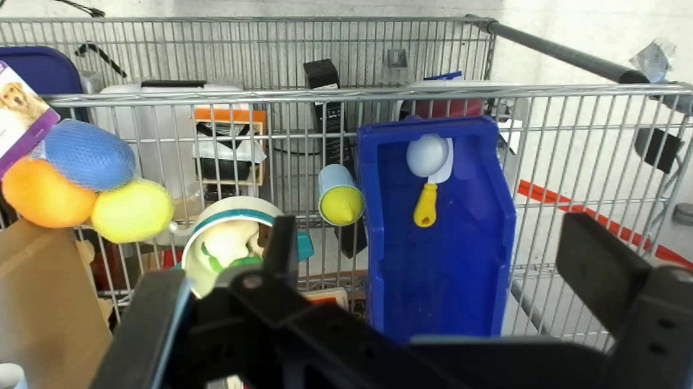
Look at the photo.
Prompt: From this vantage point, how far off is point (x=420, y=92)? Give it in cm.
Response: about 54.9 cm

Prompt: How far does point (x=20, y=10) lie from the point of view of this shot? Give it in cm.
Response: about 104.7 cm

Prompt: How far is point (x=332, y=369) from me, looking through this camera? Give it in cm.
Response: about 8.3 cm

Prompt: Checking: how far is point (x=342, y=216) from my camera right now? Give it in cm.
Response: about 49.0 cm

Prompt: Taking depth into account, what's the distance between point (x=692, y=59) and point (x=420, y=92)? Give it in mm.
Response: about 1196 mm

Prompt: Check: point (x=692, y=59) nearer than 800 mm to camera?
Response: no

